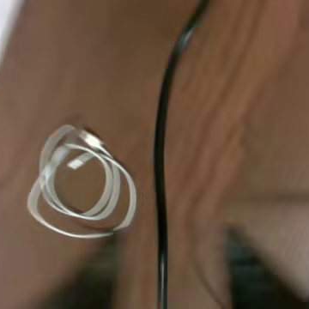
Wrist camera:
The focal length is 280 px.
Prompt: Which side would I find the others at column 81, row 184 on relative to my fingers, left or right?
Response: left

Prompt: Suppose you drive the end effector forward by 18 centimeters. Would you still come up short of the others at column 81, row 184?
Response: Yes.

